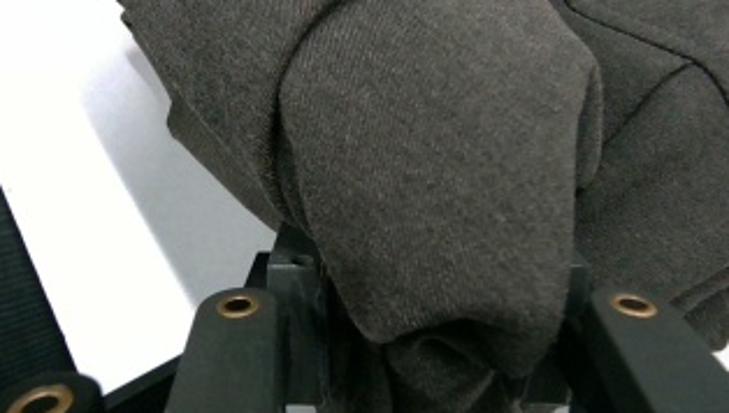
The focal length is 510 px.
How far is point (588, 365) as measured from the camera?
0.071 m

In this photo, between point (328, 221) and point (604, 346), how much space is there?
0.040 m

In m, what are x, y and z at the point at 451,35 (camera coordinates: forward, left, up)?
(0.069, -0.012, 0.024)

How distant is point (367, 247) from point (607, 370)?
3.5cm

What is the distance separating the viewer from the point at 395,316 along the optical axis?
0.230 ft

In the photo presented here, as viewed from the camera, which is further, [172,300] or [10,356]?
[10,356]

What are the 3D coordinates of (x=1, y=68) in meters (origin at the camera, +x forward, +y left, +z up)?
(0.174, 0.129, 0.049)

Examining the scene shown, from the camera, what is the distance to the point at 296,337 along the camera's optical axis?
0.261 feet

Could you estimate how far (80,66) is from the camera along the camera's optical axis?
17.7cm

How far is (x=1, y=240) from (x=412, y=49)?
24.3 centimetres

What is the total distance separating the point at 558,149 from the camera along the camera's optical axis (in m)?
0.069

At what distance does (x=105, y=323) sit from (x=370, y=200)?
9.5 cm

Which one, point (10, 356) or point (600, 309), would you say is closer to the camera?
point (600, 309)

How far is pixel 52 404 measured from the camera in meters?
0.058

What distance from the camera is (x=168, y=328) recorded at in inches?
5.13

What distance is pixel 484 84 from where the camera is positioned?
0.223 ft

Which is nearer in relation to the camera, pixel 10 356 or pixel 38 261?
pixel 38 261

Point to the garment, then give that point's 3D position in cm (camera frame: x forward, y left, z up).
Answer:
(449, 145), at (6.8, -1.1, 0.8)
